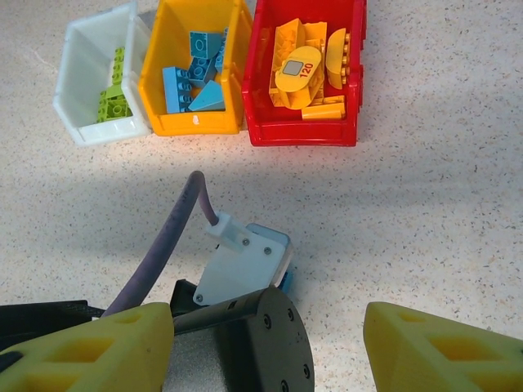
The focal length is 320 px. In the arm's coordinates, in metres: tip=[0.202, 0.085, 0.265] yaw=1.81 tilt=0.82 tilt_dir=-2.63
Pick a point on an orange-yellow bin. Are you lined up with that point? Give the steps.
Orange-yellow bin: at (155, 81)
Going straight down, the gripper lands at: (337, 308)
Error right in the picture ~ -0.200 m
Error up in the picture ~ 0.275 m
Picture right, in the arm's axes = (cos(yaw), sin(yaw)) = (cos(1.81), sin(1.81)) = (-0.237, 0.972)
Picture up, in the arm's axes = (-sin(yaw), cos(yaw)) = (-0.972, -0.237)
Move = error right * picture right + error up * picture up = -0.200 * (-0.237, 0.972) + 0.275 * (-0.972, -0.237) = (-0.220, -0.260) m
New position = tip + move = (0.202, 0.085) + (-0.220, -0.260) = (-0.018, -0.175) m
Distance to move = sqrt((-0.220)**2 + (-0.260)**2) = 0.341 m
Lined up (within 0.02 m)? 0.341 >= 0.02, so no
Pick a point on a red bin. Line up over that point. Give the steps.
Red bin: at (360, 74)
Going straight down, the gripper lands at: (337, 308)
Error right in the picture ~ 0.045 m
Error up in the picture ~ 0.219 m
Picture right, in the arm's axes = (cos(yaw), sin(yaw)) = (cos(1.81), sin(1.81)) = (-0.237, 0.972)
Picture up, in the arm's axes = (-sin(yaw), cos(yaw)) = (-0.972, -0.237)
Move = error right * picture right + error up * picture up = 0.045 * (-0.237, 0.972) + 0.219 * (-0.972, -0.237) = (-0.224, -0.008) m
New position = tip + move = (0.202, 0.085) + (-0.224, -0.008) = (-0.022, 0.077) m
Distance to move = sqrt((-0.224)**2 + (-0.008)**2) = 0.224 m
Lined up already (within 0.02 m)? 0.224 >= 0.02, so no
